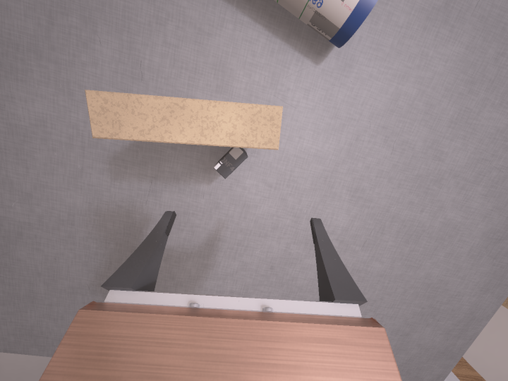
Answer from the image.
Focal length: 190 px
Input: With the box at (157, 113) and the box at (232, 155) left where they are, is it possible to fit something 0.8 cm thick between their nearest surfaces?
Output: No.
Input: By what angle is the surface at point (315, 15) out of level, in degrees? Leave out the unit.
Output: 74
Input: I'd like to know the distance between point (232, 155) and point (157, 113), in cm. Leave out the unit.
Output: 10.7
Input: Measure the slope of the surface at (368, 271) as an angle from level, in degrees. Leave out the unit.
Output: 0
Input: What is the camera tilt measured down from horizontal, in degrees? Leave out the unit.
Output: 73
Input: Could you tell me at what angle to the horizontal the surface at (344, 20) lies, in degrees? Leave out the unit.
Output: 51
